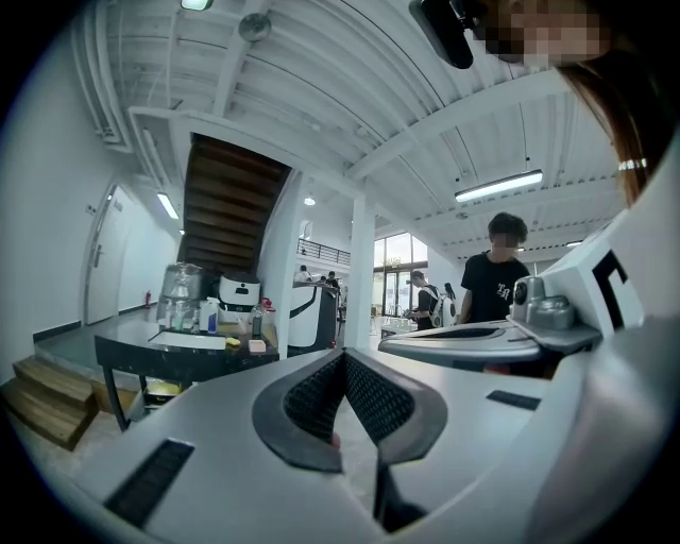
In the comparison between the point at [444, 254] and the point at [240, 220], the closer to the camera is the point at [240, 220].
In camera coordinates, the point at [401, 226] has a depth of 308 centimetres.
From the lens, the point at [278, 227] is about 219 centimetres away.
The image puts the point at [460, 257] at a depth of 533 centimetres.
